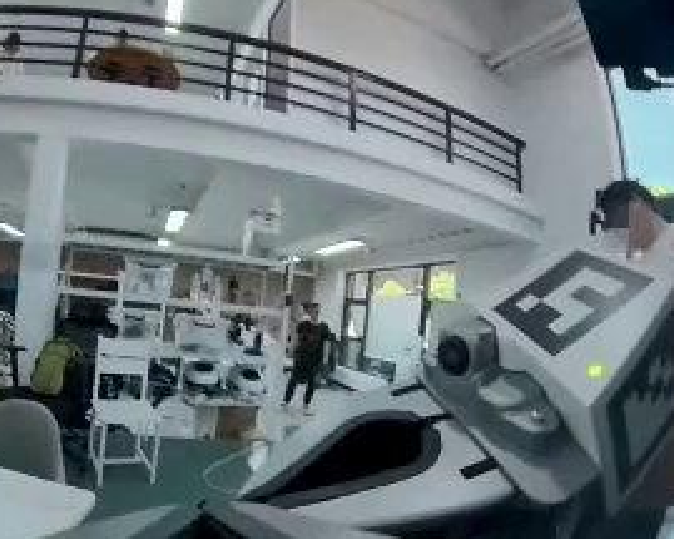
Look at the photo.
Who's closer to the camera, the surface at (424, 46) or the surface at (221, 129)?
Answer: surface at (221, 129)
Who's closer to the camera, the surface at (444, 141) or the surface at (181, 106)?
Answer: surface at (181, 106)
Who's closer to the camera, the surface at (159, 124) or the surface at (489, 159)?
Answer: surface at (159, 124)
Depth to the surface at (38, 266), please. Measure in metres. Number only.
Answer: 2.1
